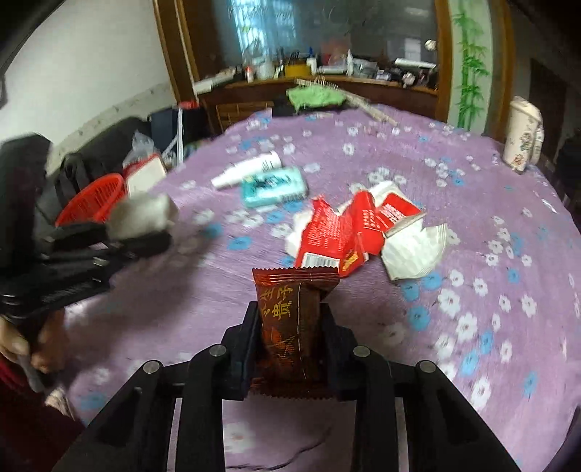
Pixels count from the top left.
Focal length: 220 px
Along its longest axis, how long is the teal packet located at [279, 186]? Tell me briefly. I'd say 7.5 centimetres.
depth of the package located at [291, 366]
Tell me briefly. Estimated at 9.0 centimetres.
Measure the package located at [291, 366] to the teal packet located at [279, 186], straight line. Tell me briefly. About 20.3 centimetres, straight-line.
